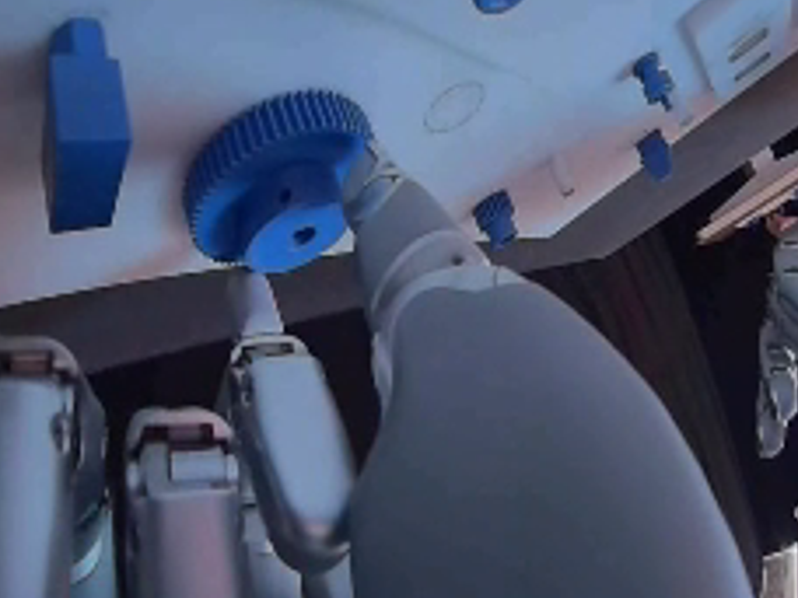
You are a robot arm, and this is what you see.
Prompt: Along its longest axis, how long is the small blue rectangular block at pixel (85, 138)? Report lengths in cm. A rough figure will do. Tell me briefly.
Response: 3 cm, roughly.

